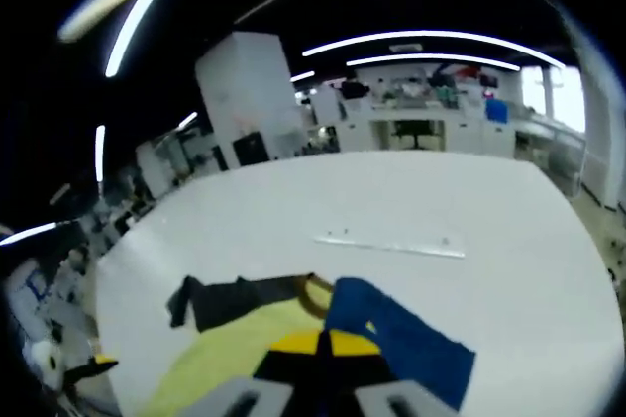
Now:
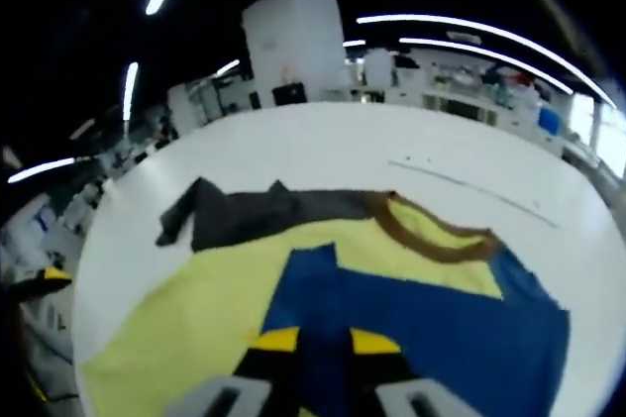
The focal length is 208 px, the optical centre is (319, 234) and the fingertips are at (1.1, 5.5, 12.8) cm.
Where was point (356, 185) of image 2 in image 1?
[290, 271]
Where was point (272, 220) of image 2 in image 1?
[241, 305]
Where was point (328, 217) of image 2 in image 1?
[272, 300]
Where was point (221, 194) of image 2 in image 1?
[203, 287]
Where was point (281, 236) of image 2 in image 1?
[248, 316]
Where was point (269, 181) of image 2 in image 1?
[234, 276]
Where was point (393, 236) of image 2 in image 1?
[308, 309]
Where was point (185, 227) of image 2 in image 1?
[188, 311]
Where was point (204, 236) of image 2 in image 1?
[203, 320]
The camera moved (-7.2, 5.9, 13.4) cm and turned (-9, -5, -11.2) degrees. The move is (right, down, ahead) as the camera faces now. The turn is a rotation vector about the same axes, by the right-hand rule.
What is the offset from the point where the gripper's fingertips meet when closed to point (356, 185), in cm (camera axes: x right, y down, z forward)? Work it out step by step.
Same point in image 1: (290, 271)
Lens distortion: small
Corrected for the turn = (290, 271) rotated by (9, 5, 11.2) degrees = (305, 234)
Disparity in x = 305 - 356 = -51 px
Pixels from centre = 305 - 319 = -14 px
Depth = (focal length * move right - pixels from centre * move ahead) / disparity = (208 * (-7.2) - (-14) * 13.4) / (-51) = (-1497.6 - (-187.6)) / (-51) = -1310 / (-51) = 25.7 cm
Right of the camera: about 4.7 cm
Down from the camera: about -6.2 cm
Offset = (right, down, depth) - fingertips = (4.7, -6.2, 25.7) - (1.1, 5.5, 12.8) = (3.6, -11.7, 12.9) cm
Is that point where the fingertips would close? no
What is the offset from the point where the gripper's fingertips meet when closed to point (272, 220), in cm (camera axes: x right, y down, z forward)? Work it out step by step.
Same point in image 1: (241, 305)
Lens distortion: too large to triangulate
Estimated depth: about 21.7 cm
Right of the camera = (x - centre x) * depth / focal length = (272 - 319) * 21.7 / 208 = -4.9 cm
Down from the camera = (y - centre y) * depth / focal length = (220 - 234) * 21.7 / 208 = -1.5 cm
Offset = (right, down, depth) - fingertips = (-4.9, -1.5, 21.7) - (1.1, 5.5, 12.8) = (-6.0, -7.0, 8.9) cm
Is that point where the fingertips would close? no
